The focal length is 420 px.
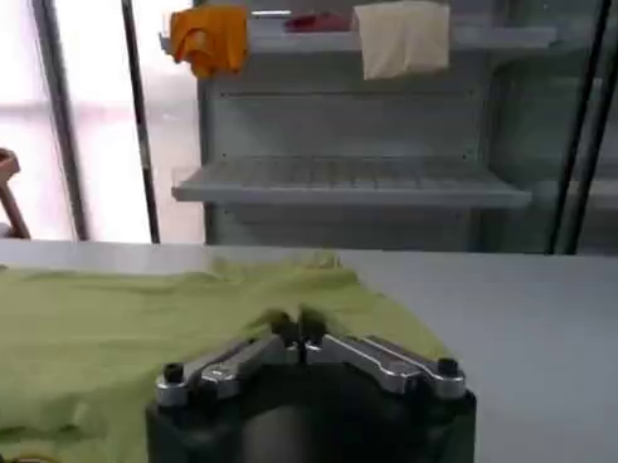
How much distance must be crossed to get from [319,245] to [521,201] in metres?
0.671

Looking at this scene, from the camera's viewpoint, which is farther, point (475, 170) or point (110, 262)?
point (475, 170)

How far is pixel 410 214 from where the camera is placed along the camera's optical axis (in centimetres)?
142.3

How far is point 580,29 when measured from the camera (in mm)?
869

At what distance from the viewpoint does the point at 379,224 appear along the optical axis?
144.4 cm

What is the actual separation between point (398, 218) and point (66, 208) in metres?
1.452

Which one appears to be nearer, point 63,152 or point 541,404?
point 541,404

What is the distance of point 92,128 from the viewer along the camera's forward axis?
1674mm

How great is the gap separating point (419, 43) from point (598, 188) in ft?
1.879

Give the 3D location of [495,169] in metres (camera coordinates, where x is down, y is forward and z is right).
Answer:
(-0.187, 1.285, 0.558)

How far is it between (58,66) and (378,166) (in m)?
1.327

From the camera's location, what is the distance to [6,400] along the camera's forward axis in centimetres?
27.6

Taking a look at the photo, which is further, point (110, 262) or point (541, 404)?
point (110, 262)

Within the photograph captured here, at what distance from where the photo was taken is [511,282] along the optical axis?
45.6 centimetres

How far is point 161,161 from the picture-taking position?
1679 millimetres

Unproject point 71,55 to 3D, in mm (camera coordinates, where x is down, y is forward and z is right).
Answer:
(-688, 1586, -934)

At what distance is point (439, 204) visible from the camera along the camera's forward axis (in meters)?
1.046
